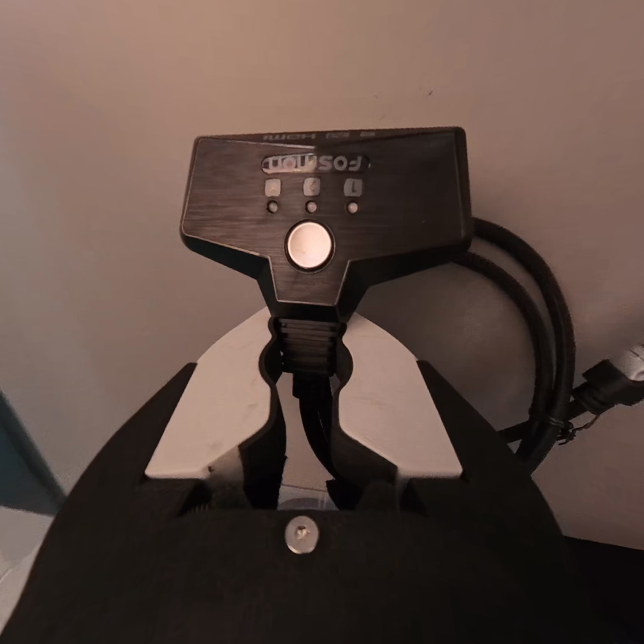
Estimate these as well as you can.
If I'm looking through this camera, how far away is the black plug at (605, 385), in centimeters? Approx. 12.9 centimeters.
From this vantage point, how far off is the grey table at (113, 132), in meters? Approx. 0.133 meters.
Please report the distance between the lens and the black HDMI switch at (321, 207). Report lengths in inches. Approx. 3.7 inches.
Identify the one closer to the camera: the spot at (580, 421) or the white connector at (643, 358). The white connector at (643, 358).
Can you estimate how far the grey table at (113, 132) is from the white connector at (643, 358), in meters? Approx. 0.247 meters.
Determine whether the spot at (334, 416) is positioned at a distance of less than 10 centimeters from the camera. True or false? True.
